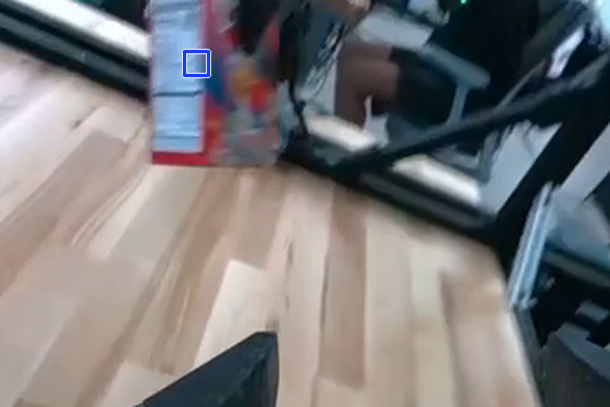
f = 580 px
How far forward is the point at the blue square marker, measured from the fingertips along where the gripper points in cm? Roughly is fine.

25 cm

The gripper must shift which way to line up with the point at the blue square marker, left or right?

left

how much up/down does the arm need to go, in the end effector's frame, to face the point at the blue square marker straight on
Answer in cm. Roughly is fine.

5 cm up

